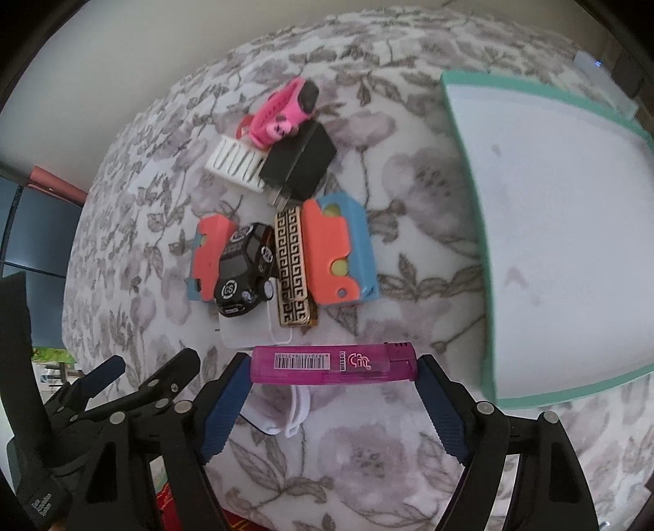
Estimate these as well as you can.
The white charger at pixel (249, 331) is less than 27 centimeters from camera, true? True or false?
true
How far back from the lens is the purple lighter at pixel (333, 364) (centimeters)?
~10.9 centimeters
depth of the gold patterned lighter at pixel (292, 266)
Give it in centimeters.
~15.5 centimeters
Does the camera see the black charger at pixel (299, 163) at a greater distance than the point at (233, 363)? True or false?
true
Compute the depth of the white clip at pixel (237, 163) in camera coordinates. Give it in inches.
~6.1 inches
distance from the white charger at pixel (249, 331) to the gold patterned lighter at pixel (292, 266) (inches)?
~1.9 inches
